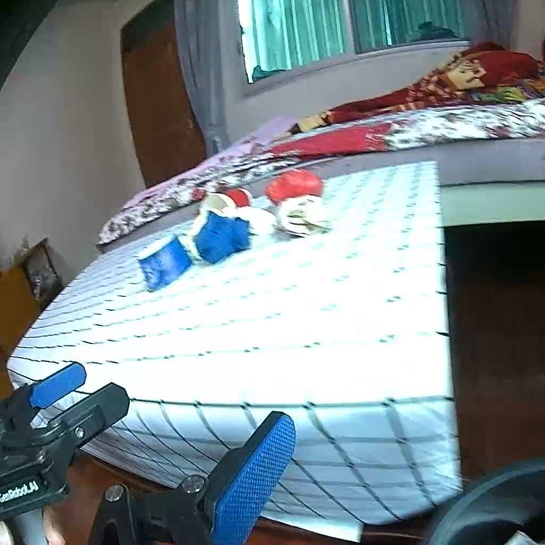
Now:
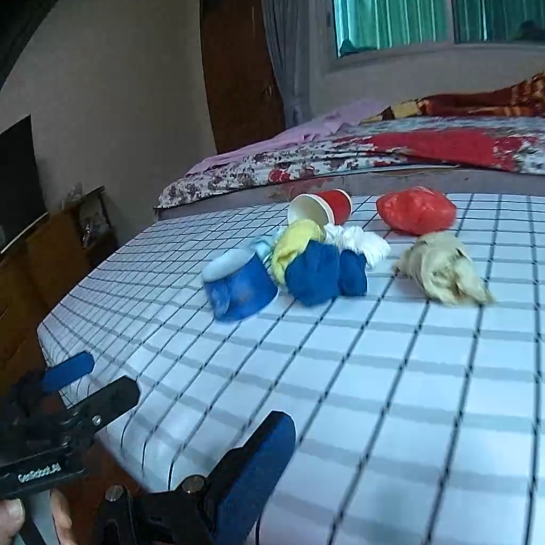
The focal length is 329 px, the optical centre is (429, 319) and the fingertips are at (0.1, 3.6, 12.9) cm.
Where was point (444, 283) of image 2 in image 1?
[299, 221]
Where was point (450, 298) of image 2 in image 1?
[304, 231]
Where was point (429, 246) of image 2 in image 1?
[289, 201]
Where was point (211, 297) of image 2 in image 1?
[145, 272]
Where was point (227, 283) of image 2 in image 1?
[155, 258]
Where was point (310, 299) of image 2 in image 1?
[212, 255]
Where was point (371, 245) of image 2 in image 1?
[257, 215]
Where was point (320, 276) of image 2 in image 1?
[217, 237]
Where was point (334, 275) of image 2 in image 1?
[228, 236]
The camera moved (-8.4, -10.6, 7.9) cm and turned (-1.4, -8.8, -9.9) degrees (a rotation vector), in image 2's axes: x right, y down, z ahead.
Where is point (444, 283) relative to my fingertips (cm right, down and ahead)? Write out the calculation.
In image 1: (299, 221)
Lens distortion: too large to triangulate
Estimated depth ≈ 26.8 cm
Right of the camera = (x − centre x) × depth ÷ focal length = (444 − 429) × 26.8 ÷ 329 = 1.2 cm
Down from the camera = (y − centre y) × depth ÷ focal length = (283 − 319) × 26.8 ÷ 329 = -2.9 cm
Offset = (right, down, depth) − fingertips = (1.2, -2.9, 26.8) − (0.1, 3.6, 12.9) = (1.1, -6.5, 13.9) cm
Between the fingers? no
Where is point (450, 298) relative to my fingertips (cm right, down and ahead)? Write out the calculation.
In image 1: (304, 231)
Lens distortion: too large to triangulate
Estimated depth ≈ 27.3 cm
Right of the camera = (x − centre x) × depth ÷ focal length = (450 − 429) × 27.3 ÷ 329 = 1.7 cm
Down from the camera = (y − centre y) × depth ÷ focal length = (298 − 319) × 27.3 ÷ 329 = -1.7 cm
Offset = (right, down, depth) − fingertips = (1.7, -1.7, 27.3) − (0.1, 3.6, 12.9) = (1.6, -5.3, 14.4) cm
Between the fingers? no
